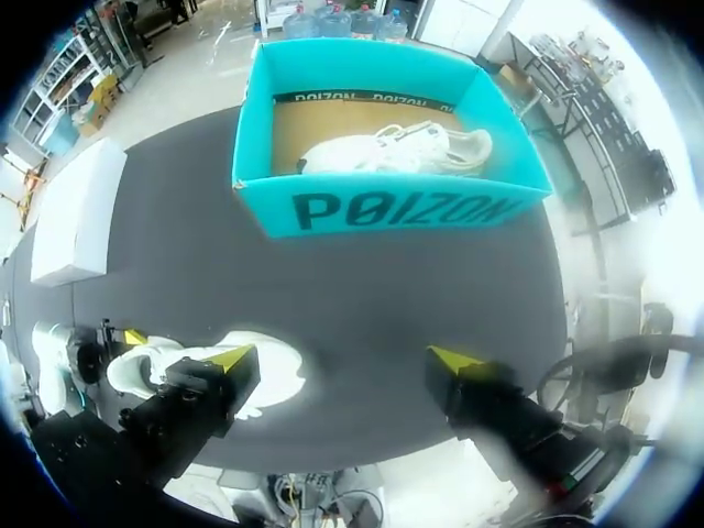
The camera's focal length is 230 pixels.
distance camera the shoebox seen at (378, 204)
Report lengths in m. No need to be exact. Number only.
0.25

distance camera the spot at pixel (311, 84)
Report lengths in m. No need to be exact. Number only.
0.33

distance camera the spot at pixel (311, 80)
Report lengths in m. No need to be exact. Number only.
0.32

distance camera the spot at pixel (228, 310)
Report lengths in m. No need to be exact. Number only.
0.31

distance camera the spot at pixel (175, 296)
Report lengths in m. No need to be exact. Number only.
0.30

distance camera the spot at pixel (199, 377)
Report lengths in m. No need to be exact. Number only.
0.06

